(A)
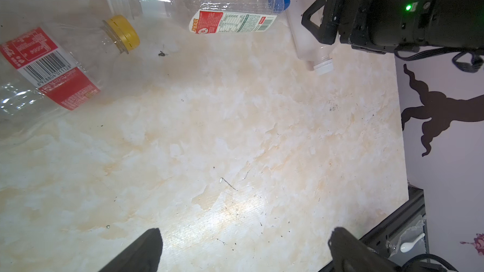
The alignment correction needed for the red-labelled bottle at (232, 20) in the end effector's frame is 0.5 in to the left and 4.3 in up.
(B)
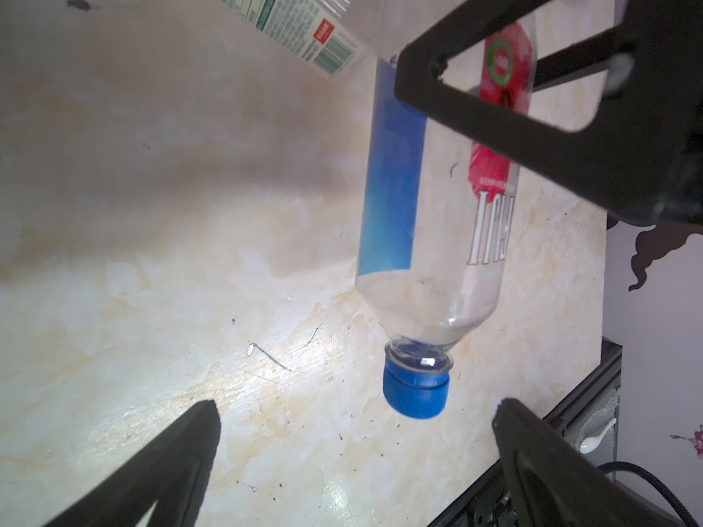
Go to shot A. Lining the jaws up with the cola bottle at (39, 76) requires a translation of 6.3 in to the left and 2.5 in up.
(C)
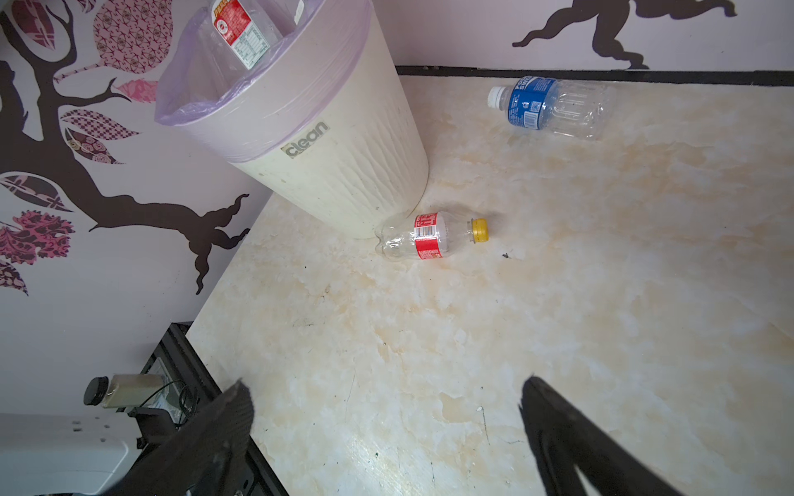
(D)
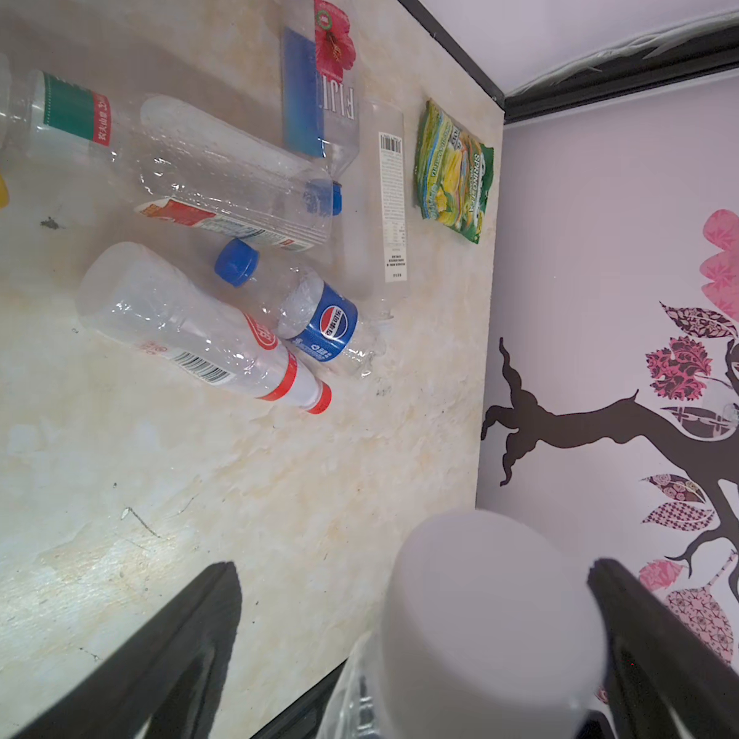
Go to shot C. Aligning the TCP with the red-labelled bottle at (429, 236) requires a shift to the right.
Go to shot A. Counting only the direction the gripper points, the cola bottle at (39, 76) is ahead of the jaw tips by 3.5 in.
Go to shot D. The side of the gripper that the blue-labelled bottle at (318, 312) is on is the left.
